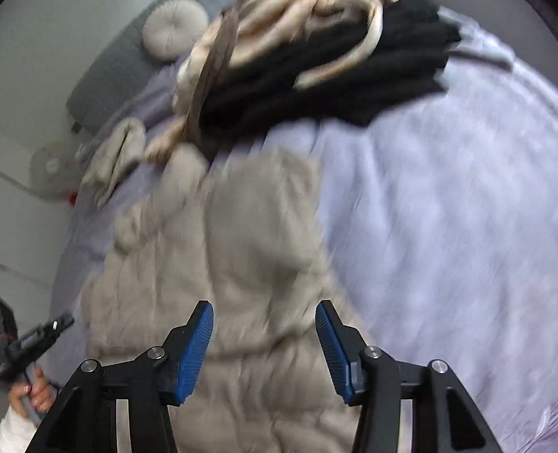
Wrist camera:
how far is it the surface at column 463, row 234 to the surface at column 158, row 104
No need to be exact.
82 cm

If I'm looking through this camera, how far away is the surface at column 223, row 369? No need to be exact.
16 cm

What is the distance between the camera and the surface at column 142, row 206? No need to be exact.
28 cm

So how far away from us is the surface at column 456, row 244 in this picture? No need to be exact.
15 cm

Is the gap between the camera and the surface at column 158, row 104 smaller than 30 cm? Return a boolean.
false

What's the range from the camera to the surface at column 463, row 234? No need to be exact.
15 cm

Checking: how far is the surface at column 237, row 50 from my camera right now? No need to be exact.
26 cm

